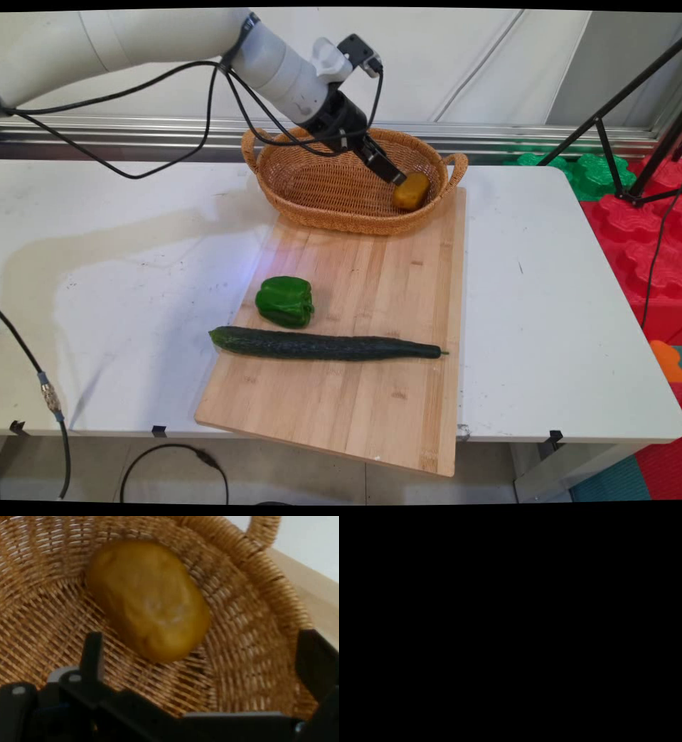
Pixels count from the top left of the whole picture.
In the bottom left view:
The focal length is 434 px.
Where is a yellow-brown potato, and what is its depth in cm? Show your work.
Pixel: (149, 599)
Endpoints: (110, 543), (189, 652)
Span in the image = sqrt((189 - 110)^2 + (652 - 543)^2) = 135 px
Real span: about 8.8 cm
Distance from the camera = focal length * real span / span in the image = 434 * 8.8 / 135 = 28.3 cm
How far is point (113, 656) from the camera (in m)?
0.30
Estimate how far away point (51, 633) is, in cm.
31.1
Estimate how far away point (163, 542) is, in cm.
31.6
